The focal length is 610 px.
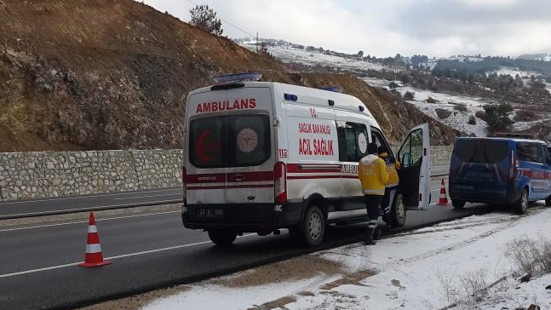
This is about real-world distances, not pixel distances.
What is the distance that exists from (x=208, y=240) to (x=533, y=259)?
5.91 meters

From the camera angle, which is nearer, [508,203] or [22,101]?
[508,203]

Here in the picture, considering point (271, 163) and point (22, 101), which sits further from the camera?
point (22, 101)

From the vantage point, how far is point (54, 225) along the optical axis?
48.1ft

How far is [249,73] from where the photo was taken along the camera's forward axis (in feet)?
33.1

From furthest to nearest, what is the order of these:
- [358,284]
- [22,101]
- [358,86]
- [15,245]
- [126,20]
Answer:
[358,86] → [126,20] → [22,101] → [15,245] → [358,284]

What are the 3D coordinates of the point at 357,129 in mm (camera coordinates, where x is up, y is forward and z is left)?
(506, 11946, -1618)

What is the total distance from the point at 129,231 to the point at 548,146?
597 inches

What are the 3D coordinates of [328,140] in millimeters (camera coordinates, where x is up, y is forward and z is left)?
(248, 10985, -964)

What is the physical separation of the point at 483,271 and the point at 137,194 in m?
19.2

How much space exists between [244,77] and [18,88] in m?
23.7

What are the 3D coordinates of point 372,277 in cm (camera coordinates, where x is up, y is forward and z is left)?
(-173, 850, -138)

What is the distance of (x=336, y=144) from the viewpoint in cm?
1118

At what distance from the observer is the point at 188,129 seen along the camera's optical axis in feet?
34.8

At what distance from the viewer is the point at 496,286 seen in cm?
754

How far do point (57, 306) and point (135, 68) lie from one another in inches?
1222

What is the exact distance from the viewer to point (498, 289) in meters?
7.25

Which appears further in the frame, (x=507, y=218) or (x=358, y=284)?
(x=507, y=218)

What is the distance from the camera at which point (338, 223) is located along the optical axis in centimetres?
1126

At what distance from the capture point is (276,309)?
270 inches

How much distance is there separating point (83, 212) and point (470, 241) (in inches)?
419

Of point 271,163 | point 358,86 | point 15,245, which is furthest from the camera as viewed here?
point 358,86

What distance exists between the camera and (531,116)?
7513cm
